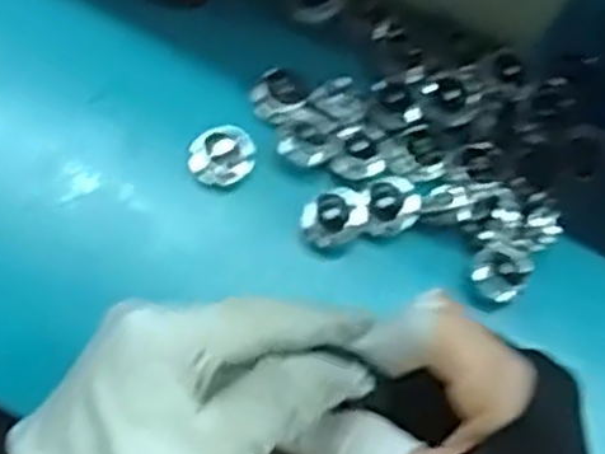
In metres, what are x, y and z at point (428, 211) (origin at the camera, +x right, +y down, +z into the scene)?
(0.054, -0.006, 0.408)

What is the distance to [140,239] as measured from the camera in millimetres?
406

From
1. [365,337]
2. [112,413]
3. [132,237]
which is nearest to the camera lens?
[112,413]

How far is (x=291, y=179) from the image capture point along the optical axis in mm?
418

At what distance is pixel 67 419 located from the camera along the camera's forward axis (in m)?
0.292

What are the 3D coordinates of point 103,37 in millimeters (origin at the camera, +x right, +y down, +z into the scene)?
(-92, -87, 439)

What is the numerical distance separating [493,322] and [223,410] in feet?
0.539

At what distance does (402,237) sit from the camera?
0.418 meters

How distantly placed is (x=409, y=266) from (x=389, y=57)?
99 mm

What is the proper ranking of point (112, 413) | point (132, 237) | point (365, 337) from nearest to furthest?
point (112, 413) → point (365, 337) → point (132, 237)

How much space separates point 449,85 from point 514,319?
0.108 meters

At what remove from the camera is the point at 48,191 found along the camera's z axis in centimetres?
40.5

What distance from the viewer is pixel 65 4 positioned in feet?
1.458

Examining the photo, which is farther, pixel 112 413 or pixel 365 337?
pixel 365 337

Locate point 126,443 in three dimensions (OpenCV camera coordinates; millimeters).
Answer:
(-52, 64, 278)

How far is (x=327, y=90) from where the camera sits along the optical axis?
417 millimetres

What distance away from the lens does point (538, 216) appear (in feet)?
1.335

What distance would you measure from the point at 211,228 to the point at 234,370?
0.113 metres

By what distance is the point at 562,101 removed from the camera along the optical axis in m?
0.436

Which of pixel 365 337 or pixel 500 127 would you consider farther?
pixel 500 127

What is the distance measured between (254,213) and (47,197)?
0.089 metres

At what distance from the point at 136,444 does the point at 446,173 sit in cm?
19.8
